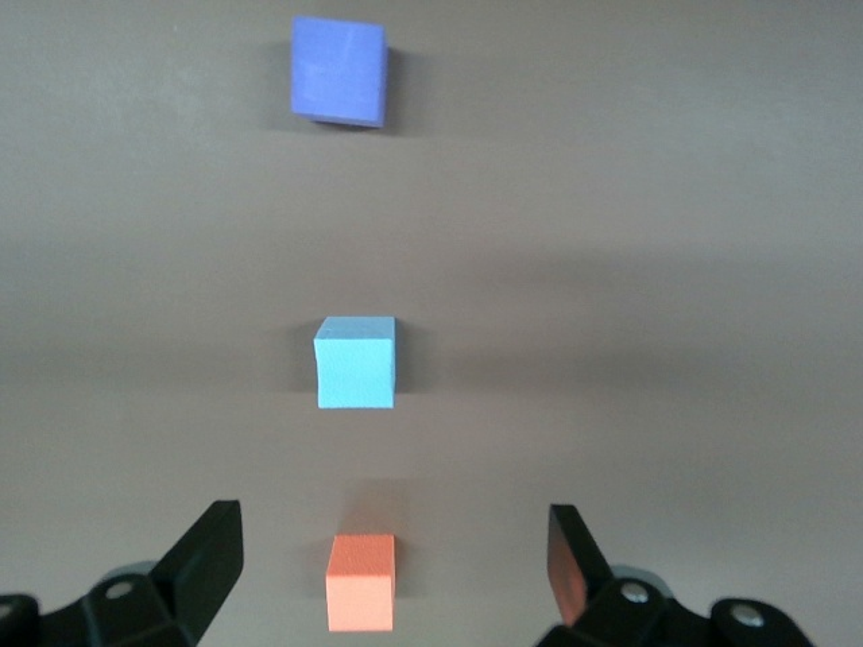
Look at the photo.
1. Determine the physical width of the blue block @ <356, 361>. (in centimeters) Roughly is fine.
6 cm
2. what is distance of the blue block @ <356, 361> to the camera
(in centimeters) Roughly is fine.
38 cm
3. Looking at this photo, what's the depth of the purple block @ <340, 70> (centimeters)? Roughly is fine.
35 cm
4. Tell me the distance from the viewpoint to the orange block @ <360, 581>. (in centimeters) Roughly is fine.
48 cm
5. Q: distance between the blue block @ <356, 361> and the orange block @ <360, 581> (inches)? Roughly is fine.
9 in
